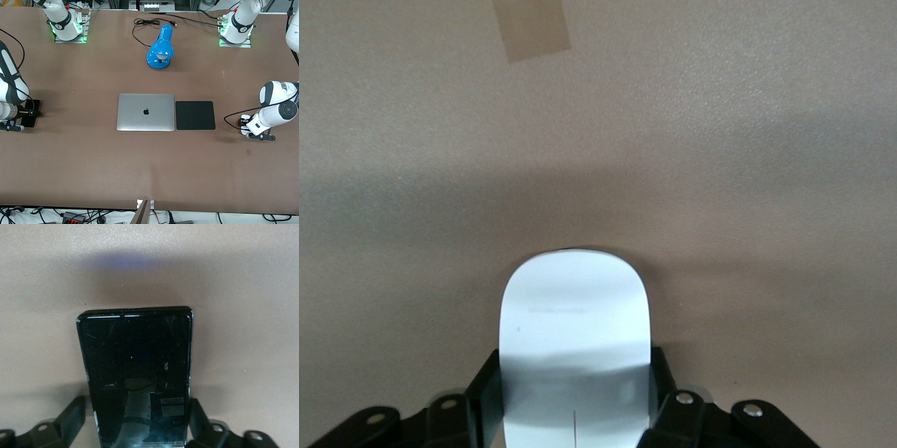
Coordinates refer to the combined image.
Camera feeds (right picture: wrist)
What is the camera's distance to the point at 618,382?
14.6 centimetres

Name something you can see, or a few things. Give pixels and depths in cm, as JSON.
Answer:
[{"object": "mouse", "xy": [574, 308], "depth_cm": 14.3}]

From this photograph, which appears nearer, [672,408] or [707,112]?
[672,408]

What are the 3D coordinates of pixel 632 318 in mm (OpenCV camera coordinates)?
(12, 36, 144)

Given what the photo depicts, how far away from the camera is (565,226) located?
142 millimetres

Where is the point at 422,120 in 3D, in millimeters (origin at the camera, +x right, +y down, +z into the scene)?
(-66, -39, 132)

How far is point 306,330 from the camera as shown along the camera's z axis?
151 mm

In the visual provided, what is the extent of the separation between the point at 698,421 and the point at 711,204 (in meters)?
0.08

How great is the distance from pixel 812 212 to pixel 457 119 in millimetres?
141

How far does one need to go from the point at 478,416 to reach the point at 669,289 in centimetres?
8.4

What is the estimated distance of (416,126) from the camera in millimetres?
133

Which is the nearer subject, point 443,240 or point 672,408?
point 672,408

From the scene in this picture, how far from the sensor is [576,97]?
0.430ft

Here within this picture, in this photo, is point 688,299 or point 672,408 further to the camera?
point 688,299

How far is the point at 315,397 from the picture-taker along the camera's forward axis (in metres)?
0.16

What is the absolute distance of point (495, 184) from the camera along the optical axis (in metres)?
0.14

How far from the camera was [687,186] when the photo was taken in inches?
5.46

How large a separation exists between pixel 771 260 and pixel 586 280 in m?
0.07
